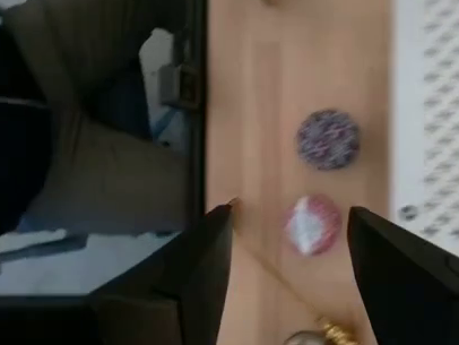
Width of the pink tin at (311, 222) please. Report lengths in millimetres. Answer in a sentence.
I'd say 50 mm.

